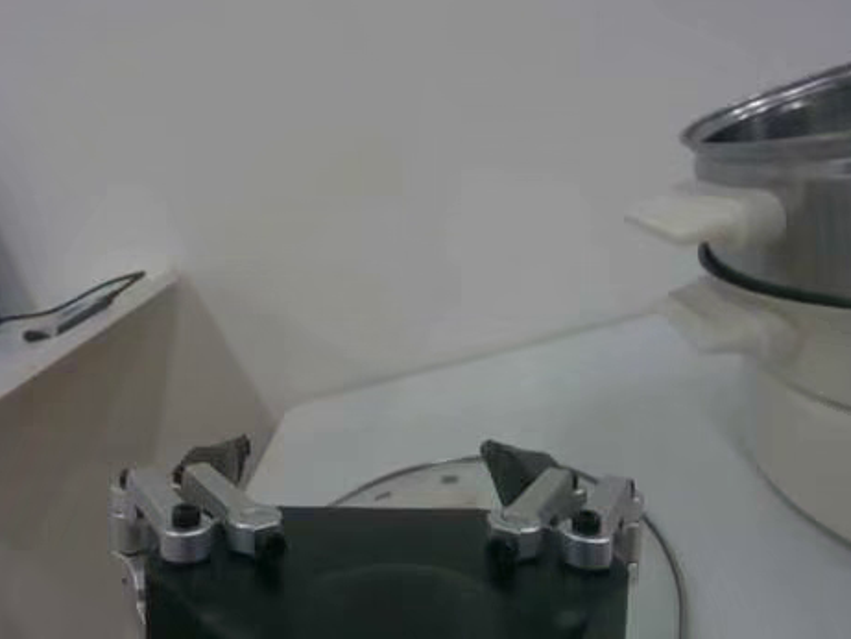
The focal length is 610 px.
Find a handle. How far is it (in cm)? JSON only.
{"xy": [735, 217], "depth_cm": 27.6}
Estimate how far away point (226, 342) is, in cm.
75.2
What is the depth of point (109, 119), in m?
0.702
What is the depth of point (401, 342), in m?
0.717
